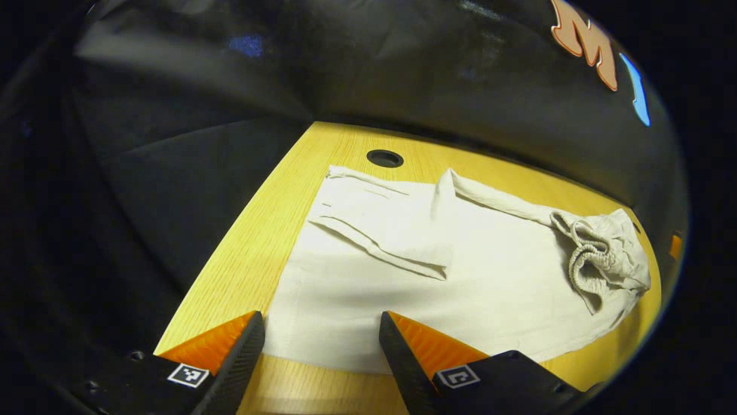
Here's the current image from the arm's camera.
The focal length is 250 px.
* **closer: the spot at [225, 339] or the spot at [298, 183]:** the spot at [225, 339]
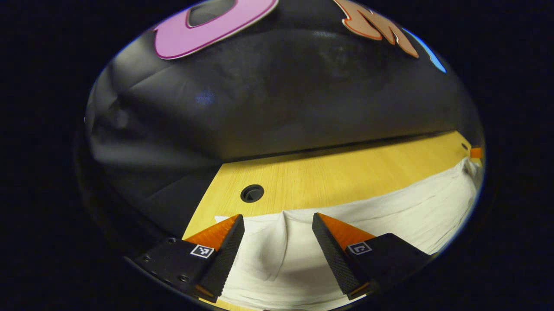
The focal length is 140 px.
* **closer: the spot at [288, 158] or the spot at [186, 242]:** the spot at [186, 242]
